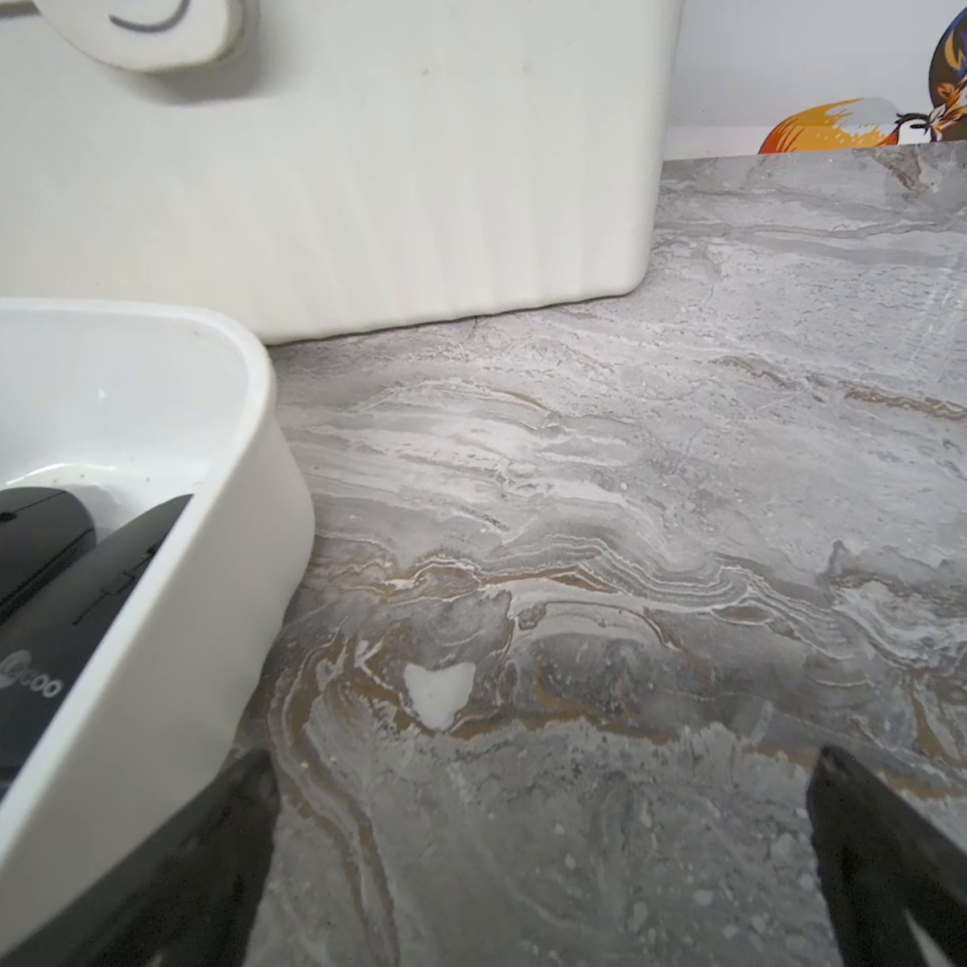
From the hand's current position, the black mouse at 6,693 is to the left.
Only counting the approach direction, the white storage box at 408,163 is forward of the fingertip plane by 16 cm.
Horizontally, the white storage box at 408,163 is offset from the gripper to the left.
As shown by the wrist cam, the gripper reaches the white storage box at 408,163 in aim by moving up.
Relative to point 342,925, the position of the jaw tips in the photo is higher.
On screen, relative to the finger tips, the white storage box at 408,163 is higher.
